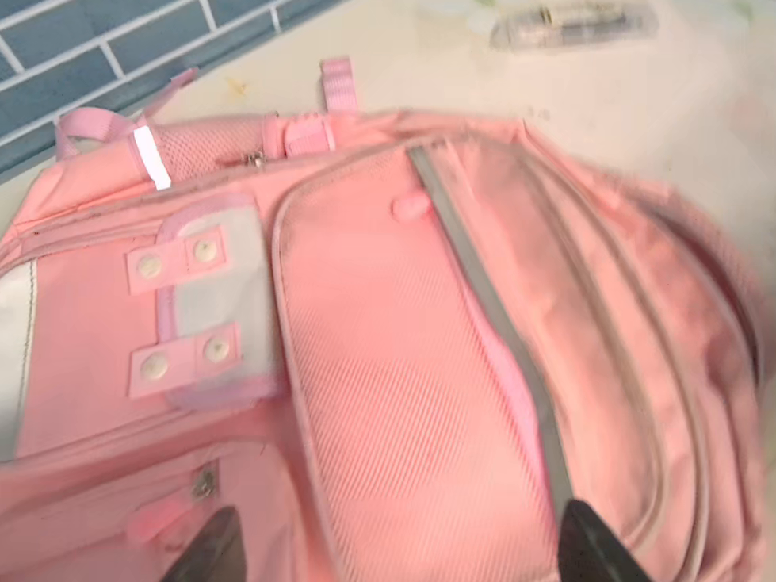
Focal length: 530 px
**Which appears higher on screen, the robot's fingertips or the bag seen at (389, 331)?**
the bag seen at (389, 331)

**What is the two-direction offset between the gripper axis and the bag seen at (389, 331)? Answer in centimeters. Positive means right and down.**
(-0.2, 8.6)

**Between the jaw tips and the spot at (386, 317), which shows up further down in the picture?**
the jaw tips

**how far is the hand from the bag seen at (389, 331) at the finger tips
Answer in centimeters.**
18.4

